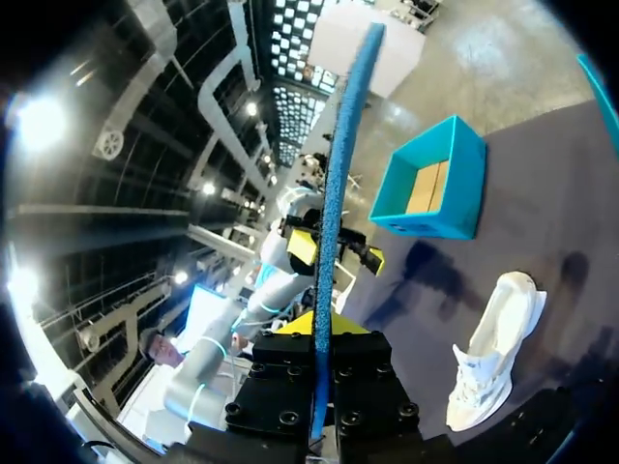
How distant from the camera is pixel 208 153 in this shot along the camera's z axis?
5.301 m

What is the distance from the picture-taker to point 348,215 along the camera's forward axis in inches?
168.26

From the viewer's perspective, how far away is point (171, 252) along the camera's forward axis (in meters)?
5.282

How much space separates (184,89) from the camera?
2993mm

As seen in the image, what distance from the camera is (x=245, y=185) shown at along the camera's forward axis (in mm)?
7193

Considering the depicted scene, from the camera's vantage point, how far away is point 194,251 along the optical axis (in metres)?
6.411

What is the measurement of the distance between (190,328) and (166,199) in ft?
15.167

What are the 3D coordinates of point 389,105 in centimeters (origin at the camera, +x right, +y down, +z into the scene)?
(178.8, -356.9, 446.7)

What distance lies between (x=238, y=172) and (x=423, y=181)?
770.9 cm

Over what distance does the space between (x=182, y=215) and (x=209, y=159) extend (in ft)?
6.523

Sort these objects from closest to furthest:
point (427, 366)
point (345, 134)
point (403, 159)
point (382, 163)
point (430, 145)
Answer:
point (345, 134)
point (427, 366)
point (430, 145)
point (403, 159)
point (382, 163)

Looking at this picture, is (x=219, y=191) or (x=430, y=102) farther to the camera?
(x=219, y=191)

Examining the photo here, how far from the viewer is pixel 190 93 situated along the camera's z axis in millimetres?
3254

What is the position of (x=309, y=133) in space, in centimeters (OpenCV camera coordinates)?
(-51.7, -379.6, 675.9)

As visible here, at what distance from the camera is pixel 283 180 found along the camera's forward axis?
7142 millimetres

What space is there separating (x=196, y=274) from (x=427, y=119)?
8299mm

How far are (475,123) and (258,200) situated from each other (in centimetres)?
716.7

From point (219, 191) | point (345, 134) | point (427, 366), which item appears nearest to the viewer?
point (345, 134)

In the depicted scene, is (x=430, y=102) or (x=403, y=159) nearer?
(x=403, y=159)

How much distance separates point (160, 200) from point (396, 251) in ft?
19.829

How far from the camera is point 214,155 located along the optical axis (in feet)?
18.516

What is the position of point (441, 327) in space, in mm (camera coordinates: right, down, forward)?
(276, 209, 384)

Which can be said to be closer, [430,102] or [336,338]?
[336,338]
